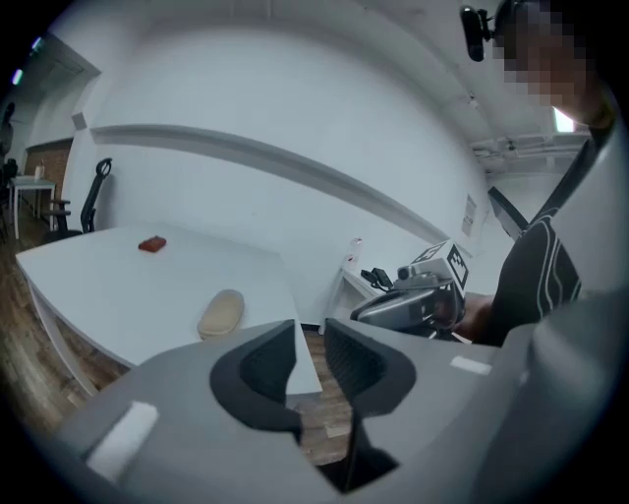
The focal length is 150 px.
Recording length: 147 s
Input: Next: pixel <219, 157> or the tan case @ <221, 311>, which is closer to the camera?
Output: tan case @ <221, 311>
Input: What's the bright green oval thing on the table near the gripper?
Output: The oval thing there is tan, not green, and it looks like a soft case or something similar.
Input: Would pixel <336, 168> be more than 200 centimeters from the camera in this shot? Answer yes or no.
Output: no
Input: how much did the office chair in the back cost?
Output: Can't tell from a photo.
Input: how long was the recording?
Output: 147 s
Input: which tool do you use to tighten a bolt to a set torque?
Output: A torque wrench.
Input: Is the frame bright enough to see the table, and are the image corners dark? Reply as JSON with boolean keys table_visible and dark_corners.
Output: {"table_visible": true, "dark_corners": true}
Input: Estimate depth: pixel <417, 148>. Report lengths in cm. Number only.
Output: 108.5
